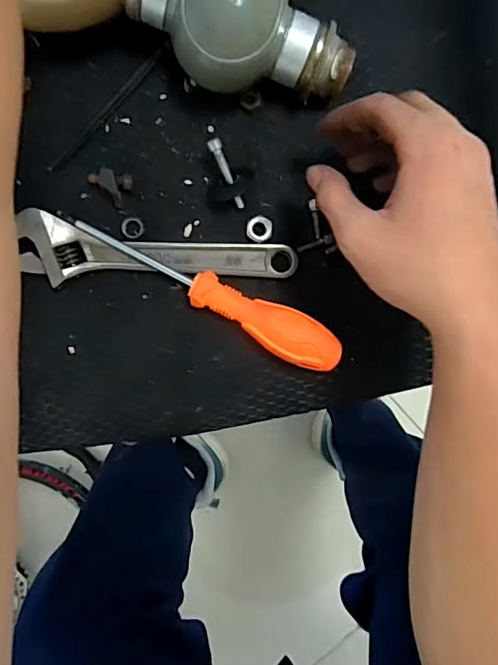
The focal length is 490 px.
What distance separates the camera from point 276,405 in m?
0.348

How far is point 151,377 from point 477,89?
0.288 meters

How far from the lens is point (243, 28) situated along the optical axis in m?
0.275

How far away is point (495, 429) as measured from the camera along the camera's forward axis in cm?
22.7

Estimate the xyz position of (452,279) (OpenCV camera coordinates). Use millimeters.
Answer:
(93, -24, 223)

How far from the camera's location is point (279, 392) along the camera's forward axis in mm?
345

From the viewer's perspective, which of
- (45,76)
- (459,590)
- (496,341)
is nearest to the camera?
(496,341)

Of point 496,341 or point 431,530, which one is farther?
point 431,530

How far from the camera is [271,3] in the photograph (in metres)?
0.277

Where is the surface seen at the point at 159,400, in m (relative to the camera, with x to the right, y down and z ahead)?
(-0.063, 0.047, 0.342)

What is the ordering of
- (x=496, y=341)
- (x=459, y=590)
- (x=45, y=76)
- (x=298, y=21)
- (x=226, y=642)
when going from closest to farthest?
1. (x=496, y=341)
2. (x=459, y=590)
3. (x=298, y=21)
4. (x=45, y=76)
5. (x=226, y=642)

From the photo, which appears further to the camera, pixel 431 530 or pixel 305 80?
pixel 305 80

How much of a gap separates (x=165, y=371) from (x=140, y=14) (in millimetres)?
218

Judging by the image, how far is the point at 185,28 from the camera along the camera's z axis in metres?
0.271

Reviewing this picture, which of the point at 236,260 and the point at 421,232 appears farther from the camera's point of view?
the point at 236,260

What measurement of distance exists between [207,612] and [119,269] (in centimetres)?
75.8

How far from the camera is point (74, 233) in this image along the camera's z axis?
321 mm

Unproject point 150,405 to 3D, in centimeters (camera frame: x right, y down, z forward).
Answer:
(-6.9, 5.1, 34.3)

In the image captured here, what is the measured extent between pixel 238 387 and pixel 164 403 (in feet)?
0.173

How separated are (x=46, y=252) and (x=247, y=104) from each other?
163 millimetres

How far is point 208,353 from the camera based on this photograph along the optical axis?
33.7 cm

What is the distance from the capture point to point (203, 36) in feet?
0.893

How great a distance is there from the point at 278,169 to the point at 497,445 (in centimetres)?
21.2
